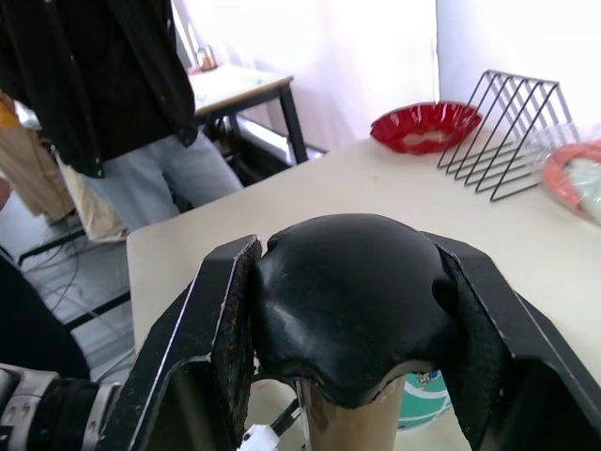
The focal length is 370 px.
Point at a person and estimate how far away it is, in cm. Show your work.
Pixel: (103, 93)
Endpoints: (42, 126), (185, 70)
Apparent span = sqrt((185 - 42)^2 + (126 - 70)^2) = 154 px
Actual span ≈ 39.6 cm
Distance = focal length * actual span / apparent span = 370 * 39.6 / 154 = 95.1 cm
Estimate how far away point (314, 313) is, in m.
0.065
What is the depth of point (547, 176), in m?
0.529
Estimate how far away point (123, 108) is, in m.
0.971
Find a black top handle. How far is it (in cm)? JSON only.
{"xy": [352, 301], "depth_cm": 6.5}
